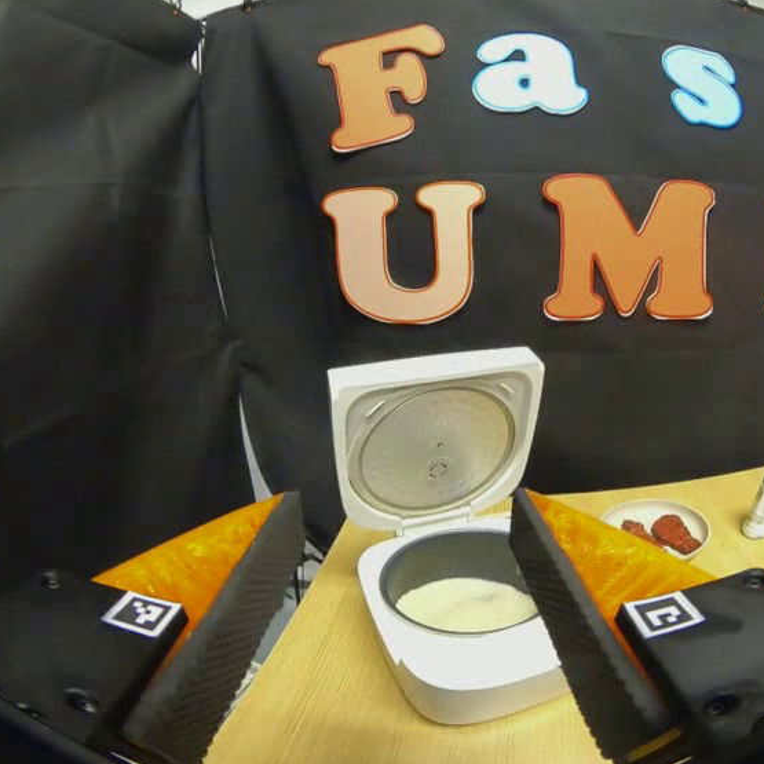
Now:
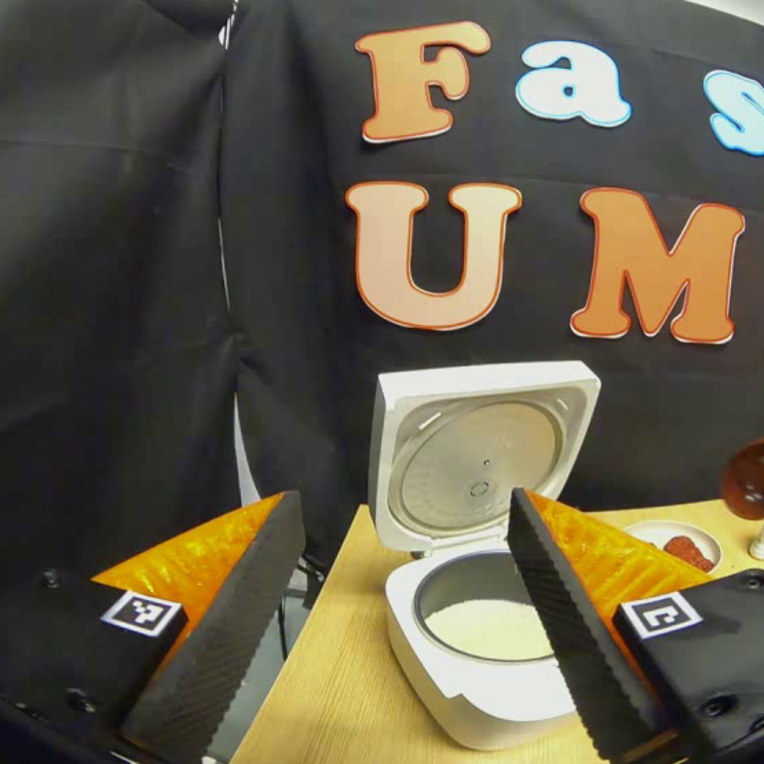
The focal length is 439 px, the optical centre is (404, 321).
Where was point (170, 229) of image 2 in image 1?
[162, 249]
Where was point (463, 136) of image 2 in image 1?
[425, 138]
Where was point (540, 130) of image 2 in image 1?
[499, 124]
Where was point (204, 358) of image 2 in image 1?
[207, 365]
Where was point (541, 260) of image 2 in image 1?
[511, 250]
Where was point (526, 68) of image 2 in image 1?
[482, 64]
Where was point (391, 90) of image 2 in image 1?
[354, 99]
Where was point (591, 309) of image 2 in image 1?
[563, 293]
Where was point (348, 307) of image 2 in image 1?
[336, 308]
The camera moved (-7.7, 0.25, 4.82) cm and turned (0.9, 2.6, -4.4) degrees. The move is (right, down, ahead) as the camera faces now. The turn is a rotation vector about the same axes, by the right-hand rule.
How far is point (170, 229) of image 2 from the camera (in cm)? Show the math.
Match in image 1: (162, 249)
Lens distortion: too large to triangulate
Depth ≈ 72.3 cm
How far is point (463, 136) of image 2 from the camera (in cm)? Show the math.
Match in image 1: (425, 138)
Lens distortion: too large to triangulate
Depth ≈ 77.5 cm
